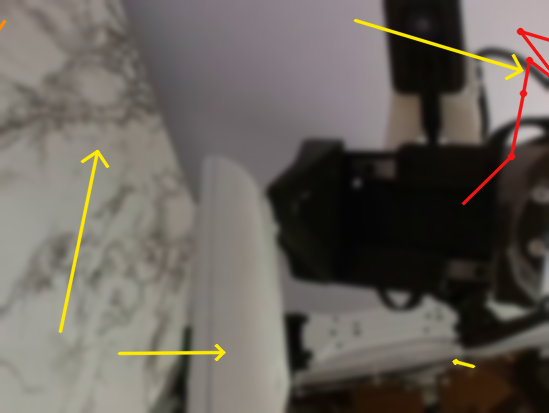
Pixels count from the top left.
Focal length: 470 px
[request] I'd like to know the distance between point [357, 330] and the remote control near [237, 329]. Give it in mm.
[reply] About 495 millimeters
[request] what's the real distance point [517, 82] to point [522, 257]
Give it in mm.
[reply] About 597 millimeters
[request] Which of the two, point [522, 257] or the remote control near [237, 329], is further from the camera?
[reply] Point [522, 257]
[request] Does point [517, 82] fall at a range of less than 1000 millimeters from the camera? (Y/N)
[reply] Y
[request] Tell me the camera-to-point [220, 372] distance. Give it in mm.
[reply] About 79 millimeters
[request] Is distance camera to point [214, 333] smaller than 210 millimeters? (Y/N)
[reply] Y
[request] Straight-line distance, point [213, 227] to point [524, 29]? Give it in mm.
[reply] About 681 millimeters
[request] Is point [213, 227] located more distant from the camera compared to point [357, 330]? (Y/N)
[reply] N
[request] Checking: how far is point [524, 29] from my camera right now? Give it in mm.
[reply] About 601 millimeters
